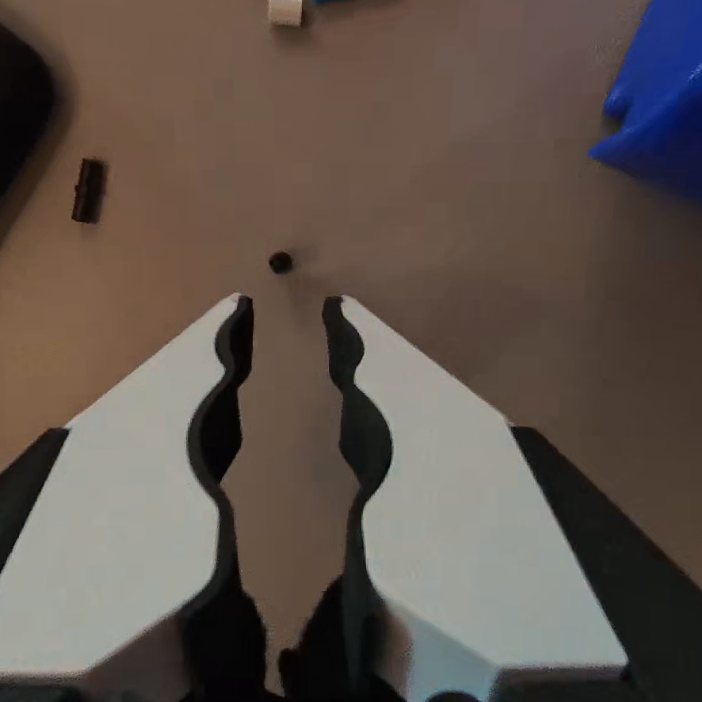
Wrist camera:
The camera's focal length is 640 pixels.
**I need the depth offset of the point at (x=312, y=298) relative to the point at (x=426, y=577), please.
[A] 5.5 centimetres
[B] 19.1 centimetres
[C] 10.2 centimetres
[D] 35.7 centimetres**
C

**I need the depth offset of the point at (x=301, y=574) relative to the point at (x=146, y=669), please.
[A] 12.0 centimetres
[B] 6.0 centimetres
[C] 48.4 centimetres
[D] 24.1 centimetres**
A

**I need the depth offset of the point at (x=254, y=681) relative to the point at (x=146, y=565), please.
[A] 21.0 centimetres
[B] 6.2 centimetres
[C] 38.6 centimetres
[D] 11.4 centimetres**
D

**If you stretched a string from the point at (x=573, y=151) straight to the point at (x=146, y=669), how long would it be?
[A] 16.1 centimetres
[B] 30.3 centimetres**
A

